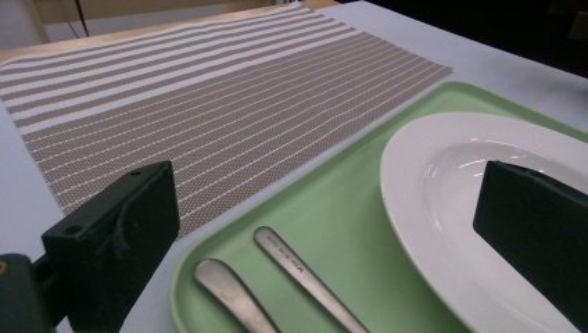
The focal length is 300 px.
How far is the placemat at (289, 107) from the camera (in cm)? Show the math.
True size ≈ 42.5 cm
Endpoints: (35, 159), (443, 77)
Size in pixels = sqrt((443 - 35)^2 + (159 - 77)^2) = 416 px
Distance from the camera = focal length * true size / size in pixels = 300 * 42.5 / 416 = 30.6 cm
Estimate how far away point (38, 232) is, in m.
0.169
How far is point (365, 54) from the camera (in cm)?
40.9
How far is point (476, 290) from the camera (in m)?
0.141
